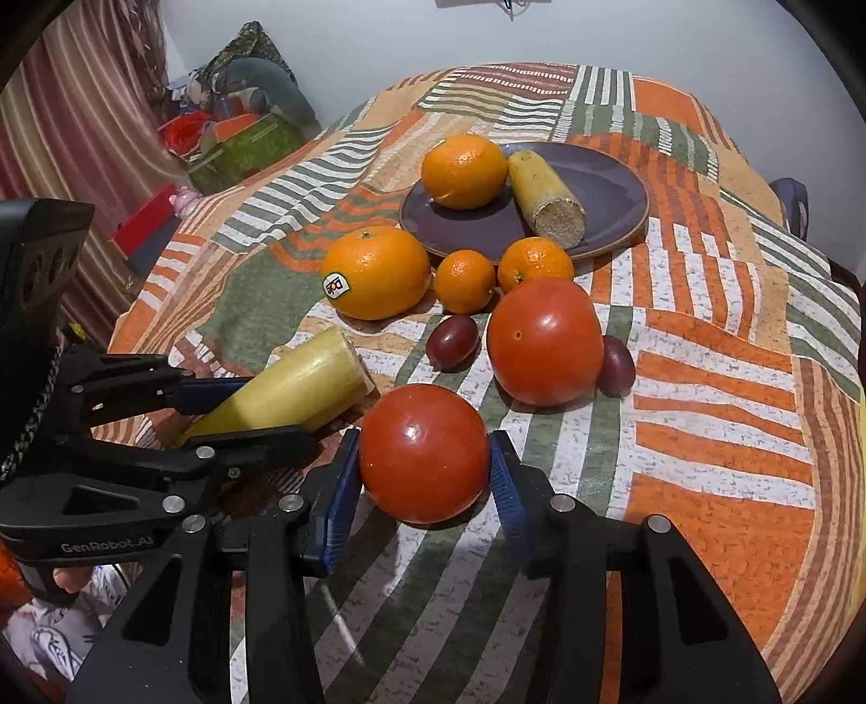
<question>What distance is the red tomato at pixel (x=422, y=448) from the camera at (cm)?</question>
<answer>Around 9.4 cm.</answer>
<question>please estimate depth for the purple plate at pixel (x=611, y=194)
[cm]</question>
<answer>The purple plate at pixel (x=611, y=194) sits about 19.9 cm away.</answer>
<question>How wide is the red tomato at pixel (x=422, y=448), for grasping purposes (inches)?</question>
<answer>Around 1.6 in across.</answer>
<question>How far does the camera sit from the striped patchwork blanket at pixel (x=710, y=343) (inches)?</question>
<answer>It's about 5.0 in away.</answer>
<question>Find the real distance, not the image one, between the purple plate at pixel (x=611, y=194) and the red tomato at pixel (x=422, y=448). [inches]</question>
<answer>I'd say 9.1 in.</answer>
